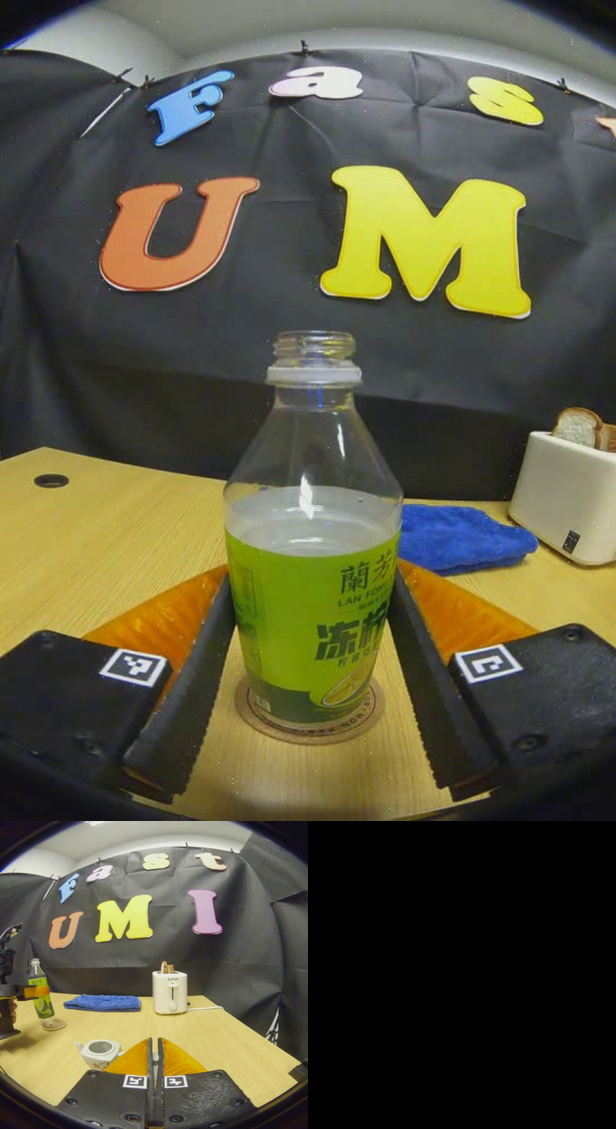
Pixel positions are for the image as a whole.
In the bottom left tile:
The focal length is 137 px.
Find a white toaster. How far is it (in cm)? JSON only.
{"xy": [170, 992], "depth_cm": 48.9}
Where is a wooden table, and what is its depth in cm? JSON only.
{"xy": [215, 1043], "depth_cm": 27.7}
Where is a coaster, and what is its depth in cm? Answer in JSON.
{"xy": [54, 1024], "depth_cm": 32.2}
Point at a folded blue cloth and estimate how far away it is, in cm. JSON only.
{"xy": [103, 1003], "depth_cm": 56.0}
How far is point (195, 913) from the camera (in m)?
0.646
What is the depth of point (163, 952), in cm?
70.7
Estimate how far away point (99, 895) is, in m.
0.742
